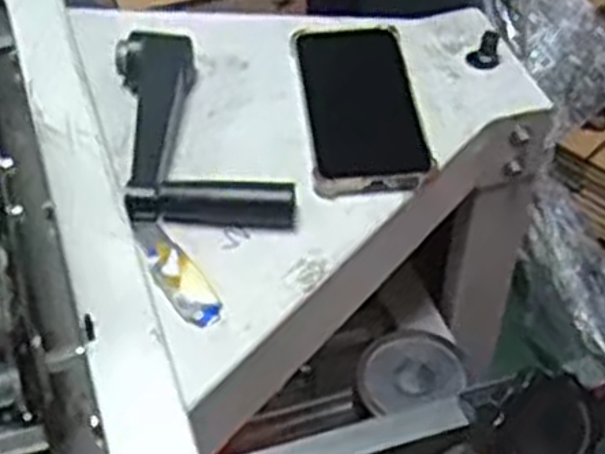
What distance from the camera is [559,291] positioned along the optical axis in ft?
5.055

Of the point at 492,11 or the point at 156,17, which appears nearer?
the point at 156,17

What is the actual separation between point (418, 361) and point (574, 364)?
3.071 feet

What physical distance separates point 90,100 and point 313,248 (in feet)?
0.618

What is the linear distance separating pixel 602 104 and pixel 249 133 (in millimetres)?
1000

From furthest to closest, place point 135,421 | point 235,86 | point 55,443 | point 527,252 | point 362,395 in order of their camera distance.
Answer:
point 527,252, point 235,86, point 362,395, point 55,443, point 135,421

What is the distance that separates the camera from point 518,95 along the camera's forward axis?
731 millimetres

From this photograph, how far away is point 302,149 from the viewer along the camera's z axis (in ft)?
2.206

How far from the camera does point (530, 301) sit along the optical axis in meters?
1.601

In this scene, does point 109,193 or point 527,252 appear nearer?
point 109,193

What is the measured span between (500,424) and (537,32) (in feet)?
3.678

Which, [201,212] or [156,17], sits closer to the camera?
[201,212]

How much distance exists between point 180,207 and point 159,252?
34mm

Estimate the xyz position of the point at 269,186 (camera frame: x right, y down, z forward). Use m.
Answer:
(-0.020, -0.025, 0.627)

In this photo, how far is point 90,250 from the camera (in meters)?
0.574

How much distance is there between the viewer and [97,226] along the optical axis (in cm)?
58.5

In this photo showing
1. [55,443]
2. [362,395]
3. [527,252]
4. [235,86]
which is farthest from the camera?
[527,252]

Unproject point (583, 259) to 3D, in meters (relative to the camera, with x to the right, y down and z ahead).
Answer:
(0.412, 0.047, 1.492)

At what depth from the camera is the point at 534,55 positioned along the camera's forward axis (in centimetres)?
157.4

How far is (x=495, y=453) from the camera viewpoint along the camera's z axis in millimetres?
554

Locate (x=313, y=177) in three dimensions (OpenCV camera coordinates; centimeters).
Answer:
(0.7, -3.2, 65.0)

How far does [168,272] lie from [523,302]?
1108 millimetres

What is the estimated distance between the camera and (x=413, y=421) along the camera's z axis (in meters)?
0.585
